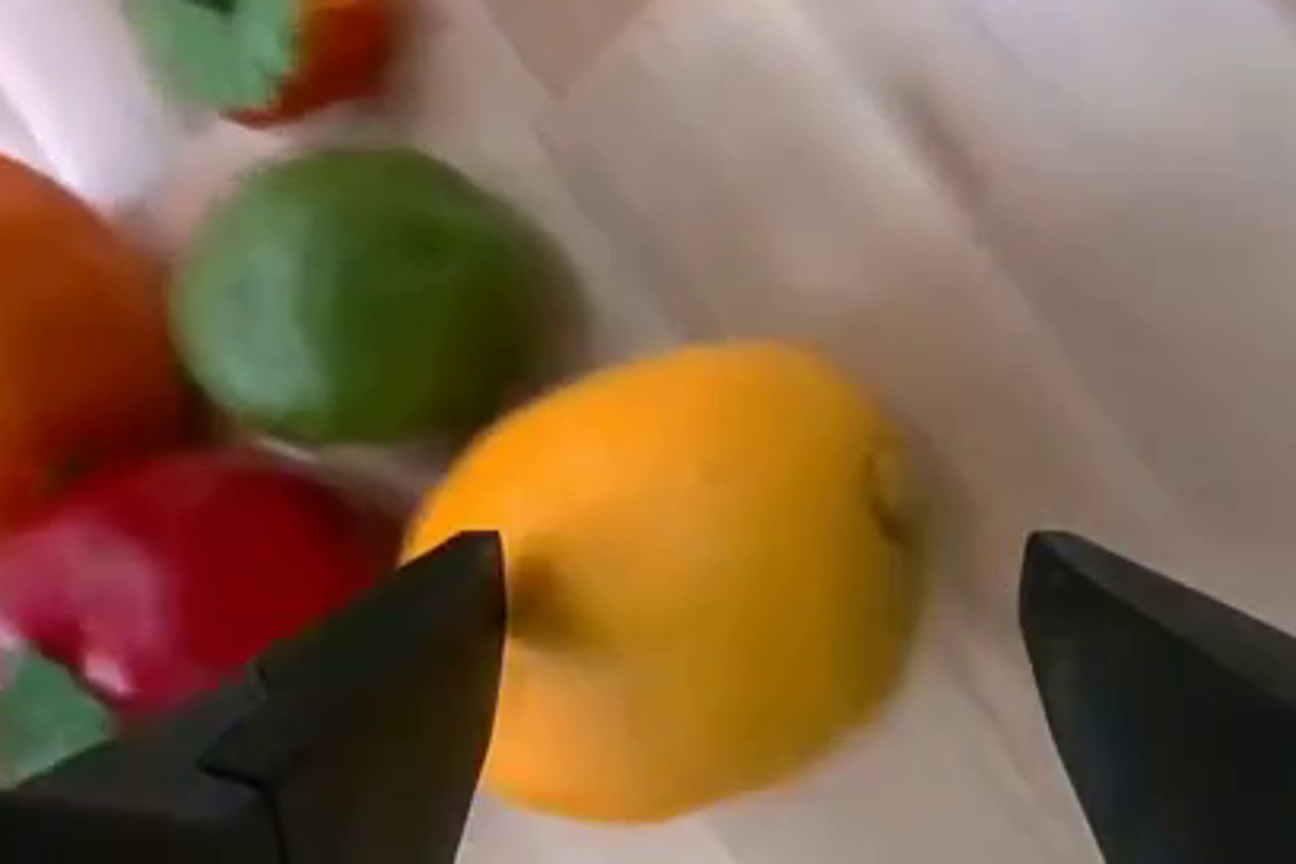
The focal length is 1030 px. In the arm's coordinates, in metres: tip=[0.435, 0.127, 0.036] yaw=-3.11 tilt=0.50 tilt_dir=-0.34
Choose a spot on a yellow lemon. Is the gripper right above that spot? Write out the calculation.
Yellow lemon: pixel (678, 573)
Where the gripper would land: (788, 577)
Gap right in the image ≈ -0.010 m
Gap up in the image ≈ 0.000 m
Image right, in the arm's axes = (cos(yaw), sin(yaw)) = (cos(-3.11), sin(-3.11)) = (-1.000, -0.032)
Image up, in the arm's axes = (-sin(yaw), cos(yaw)) = (0.032, -1.000)
Move = gap right * image right + gap up * image up = -0.010 * (-1.000, -0.032) + 0.000 * (0.032, -1.000) = (0.010, 0.000) m
Goal = tip + move = (0.435, 0.127) + (0.010, 0.000) = (0.445, 0.127) m
Distance to move = sqrt(0.010^2 + 0.000^2) = 0.010 m
Lined up (within 0.02 m)? 0.010 < 0.02, so yes
